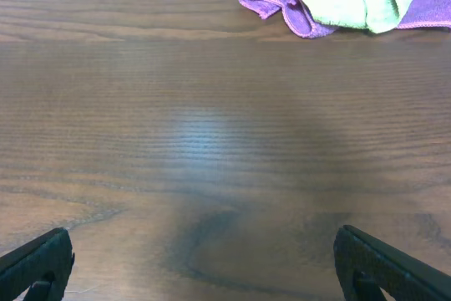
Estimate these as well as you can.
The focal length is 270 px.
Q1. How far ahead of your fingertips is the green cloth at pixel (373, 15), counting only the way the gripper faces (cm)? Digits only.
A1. 22.7

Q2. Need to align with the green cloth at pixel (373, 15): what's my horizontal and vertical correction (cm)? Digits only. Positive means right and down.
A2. [17.3, -8.1]

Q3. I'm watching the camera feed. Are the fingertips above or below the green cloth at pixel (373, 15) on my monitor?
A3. below

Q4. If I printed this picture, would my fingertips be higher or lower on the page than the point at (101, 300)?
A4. higher

